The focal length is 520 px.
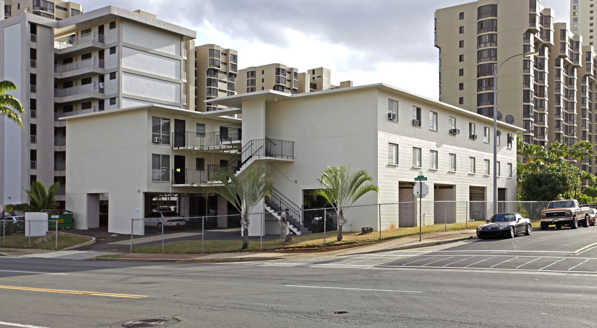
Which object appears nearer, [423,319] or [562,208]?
[423,319]

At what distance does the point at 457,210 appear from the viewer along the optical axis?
38312 mm

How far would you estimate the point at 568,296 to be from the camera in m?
10.7

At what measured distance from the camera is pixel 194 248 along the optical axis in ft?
82.4

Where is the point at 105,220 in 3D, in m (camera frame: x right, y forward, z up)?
(-16.42, 44.59, -4.84)

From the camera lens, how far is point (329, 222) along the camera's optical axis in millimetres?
31141

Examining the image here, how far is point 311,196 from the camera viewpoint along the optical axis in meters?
34.5

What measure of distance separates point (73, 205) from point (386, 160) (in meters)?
24.5

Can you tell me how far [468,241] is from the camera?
26078mm

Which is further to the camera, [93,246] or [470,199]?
[470,199]

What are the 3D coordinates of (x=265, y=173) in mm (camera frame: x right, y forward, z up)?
(-1807, 29000, -543)

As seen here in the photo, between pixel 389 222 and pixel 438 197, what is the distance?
10.6 m

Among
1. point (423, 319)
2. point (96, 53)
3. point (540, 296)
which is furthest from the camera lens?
point (96, 53)

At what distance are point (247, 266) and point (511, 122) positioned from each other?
34.9 m

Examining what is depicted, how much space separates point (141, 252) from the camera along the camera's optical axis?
1013 inches

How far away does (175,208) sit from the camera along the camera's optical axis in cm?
6081

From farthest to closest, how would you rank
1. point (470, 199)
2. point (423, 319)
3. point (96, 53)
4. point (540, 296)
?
point (96, 53) > point (470, 199) > point (540, 296) > point (423, 319)

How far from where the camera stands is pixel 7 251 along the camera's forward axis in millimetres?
28438

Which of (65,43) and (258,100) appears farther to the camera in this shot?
(65,43)

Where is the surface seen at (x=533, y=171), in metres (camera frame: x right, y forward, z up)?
(21.16, 47.09, -0.72)

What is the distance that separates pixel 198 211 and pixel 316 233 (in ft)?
66.6

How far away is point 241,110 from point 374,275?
2199cm

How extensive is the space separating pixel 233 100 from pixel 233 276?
19.0m
